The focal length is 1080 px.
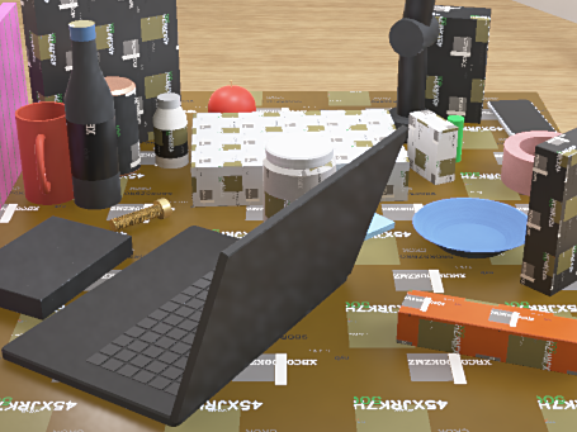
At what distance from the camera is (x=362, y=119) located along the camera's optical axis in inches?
58.57

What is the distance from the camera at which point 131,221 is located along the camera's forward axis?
1.302 metres

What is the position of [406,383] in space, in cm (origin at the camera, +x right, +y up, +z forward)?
(11.3, -16.0, 102.3)

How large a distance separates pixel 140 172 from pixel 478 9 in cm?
56.2

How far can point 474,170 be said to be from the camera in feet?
4.827

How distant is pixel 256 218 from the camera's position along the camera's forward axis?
134.0 cm

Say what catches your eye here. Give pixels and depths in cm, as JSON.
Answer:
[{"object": "bottle", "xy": [90, 124], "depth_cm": 131.1}, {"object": "plate", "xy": [472, 227], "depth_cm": 130.8}, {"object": "box", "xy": [45, 266], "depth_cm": 117.8}]

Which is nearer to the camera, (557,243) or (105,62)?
(557,243)

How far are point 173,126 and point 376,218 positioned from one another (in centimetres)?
31.7

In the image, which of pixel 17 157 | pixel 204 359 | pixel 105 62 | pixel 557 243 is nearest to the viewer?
pixel 204 359

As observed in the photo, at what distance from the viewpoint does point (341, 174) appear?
0.983 m

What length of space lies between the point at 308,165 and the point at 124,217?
0.250 meters

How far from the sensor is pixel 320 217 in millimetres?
991

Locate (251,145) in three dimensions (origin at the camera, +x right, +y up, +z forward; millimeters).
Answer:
(-48, 93, 1406)

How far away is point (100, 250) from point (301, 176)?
0.787 ft

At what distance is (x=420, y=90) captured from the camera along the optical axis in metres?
1.536

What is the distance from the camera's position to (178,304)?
112.9cm

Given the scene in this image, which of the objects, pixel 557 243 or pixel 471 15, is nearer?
pixel 557 243
